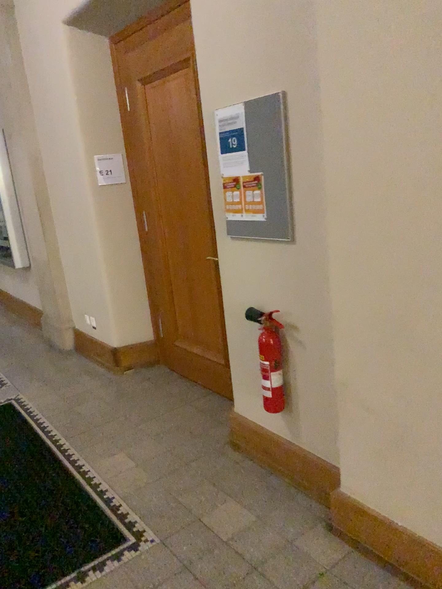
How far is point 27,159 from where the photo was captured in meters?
4.66

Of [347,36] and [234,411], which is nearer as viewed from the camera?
[347,36]

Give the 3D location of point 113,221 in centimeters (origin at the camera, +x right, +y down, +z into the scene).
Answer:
(-84, -53, 382)

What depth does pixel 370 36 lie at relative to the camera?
146 centimetres

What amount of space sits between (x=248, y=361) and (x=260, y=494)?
0.64 meters

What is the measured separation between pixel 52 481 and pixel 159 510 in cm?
69

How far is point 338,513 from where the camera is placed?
2.03 meters

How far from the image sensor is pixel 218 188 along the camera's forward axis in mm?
2361

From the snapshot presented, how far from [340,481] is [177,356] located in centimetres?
197

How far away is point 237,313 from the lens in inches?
99.6

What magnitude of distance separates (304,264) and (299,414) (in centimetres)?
75

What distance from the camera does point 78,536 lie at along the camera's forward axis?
7.20ft

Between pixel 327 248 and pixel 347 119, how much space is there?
0.47 meters

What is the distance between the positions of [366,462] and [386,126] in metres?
1.24

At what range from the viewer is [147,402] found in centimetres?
344

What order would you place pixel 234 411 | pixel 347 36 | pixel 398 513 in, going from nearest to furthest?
pixel 347 36 → pixel 398 513 → pixel 234 411

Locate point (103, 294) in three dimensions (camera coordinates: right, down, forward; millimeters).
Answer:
(-944, 53, 3961)

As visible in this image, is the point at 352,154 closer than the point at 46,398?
Yes

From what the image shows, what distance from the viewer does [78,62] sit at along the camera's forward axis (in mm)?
3492

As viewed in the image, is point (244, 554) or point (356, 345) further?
point (244, 554)

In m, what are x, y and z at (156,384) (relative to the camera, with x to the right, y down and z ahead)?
(-0.48, 0.74, 3.73)

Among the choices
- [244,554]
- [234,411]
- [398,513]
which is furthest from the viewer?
[234,411]

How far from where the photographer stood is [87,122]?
358 centimetres
